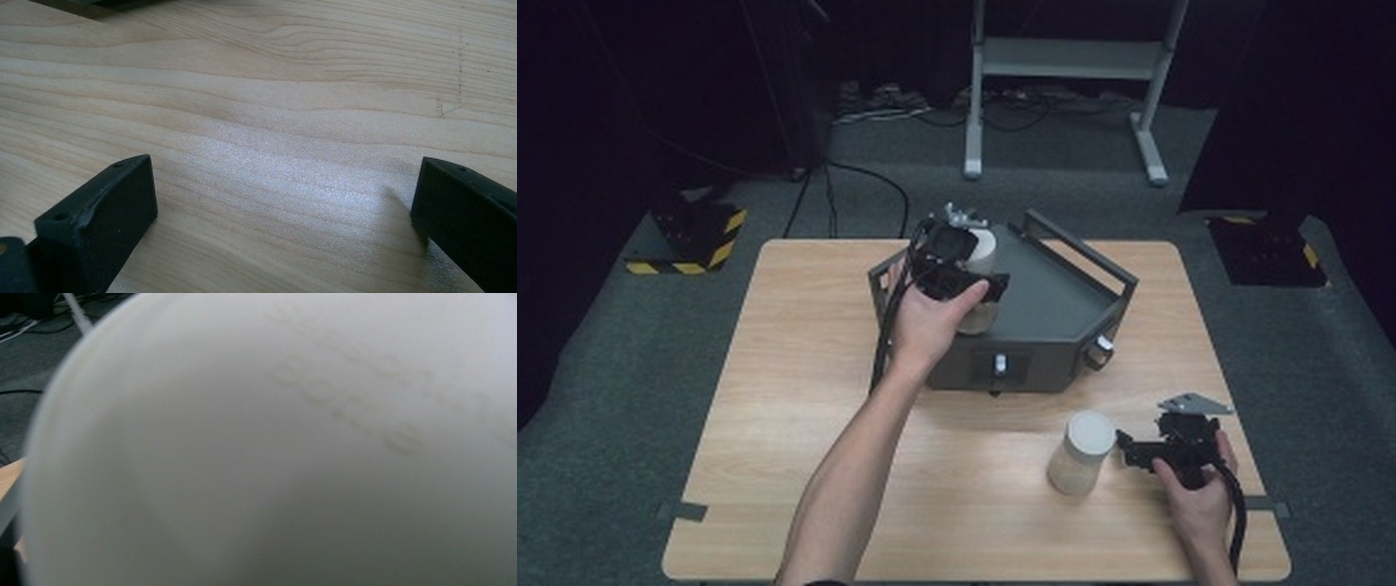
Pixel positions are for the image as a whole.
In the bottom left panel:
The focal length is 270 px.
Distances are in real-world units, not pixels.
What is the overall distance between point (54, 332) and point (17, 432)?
38.93 inches

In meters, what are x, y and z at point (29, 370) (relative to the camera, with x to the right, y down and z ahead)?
(-1.550, -0.469, 1.779)

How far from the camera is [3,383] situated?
1.694 meters

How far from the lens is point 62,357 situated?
1.867 m

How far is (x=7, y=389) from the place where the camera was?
5.485ft

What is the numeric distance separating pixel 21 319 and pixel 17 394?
90.4 cm

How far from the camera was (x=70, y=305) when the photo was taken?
6.973 feet

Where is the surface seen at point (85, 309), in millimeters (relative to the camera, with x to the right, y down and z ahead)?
(-1458, -1099, 2216)

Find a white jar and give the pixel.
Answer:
(275, 463)

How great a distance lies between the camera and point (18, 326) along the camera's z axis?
205.0 cm

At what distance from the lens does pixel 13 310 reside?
2039 millimetres

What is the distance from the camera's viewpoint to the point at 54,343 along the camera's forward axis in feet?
6.410

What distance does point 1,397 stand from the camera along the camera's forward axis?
1.618 metres
